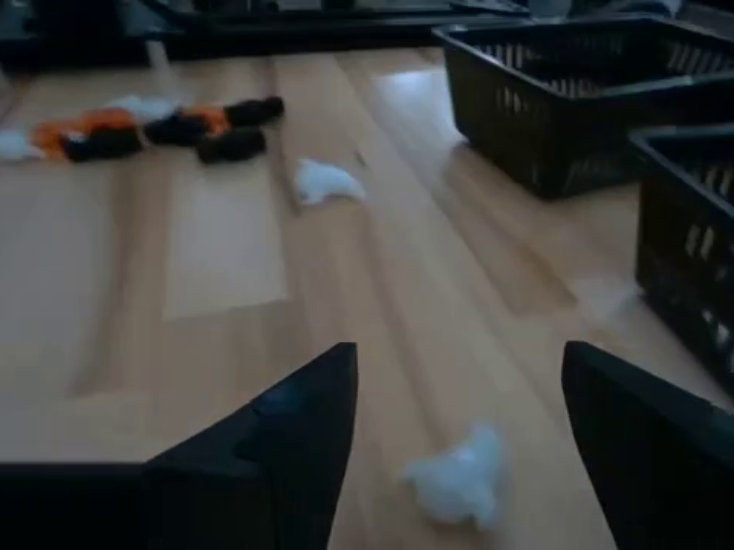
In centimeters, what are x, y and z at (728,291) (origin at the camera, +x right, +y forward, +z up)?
(9.8, 12.5, -0.4)

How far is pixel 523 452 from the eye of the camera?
123 mm

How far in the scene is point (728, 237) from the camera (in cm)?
12.0

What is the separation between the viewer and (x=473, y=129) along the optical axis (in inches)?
10.21

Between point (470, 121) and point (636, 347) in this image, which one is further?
point (470, 121)

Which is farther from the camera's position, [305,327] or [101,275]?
[101,275]

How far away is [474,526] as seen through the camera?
0.359ft

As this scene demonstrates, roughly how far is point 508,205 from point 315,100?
0.170 meters

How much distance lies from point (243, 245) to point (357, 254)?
0.147 feet

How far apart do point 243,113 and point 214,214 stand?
0.098 meters

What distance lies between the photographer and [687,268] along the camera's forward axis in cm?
14.0

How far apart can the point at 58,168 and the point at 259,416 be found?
237 millimetres

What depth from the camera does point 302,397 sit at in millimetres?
78

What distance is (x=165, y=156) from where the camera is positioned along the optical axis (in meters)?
0.264

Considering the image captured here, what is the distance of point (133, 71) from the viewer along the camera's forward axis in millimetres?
380

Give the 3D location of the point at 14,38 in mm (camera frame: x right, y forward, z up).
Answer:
(-240, 361, 162)

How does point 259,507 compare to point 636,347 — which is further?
point 636,347
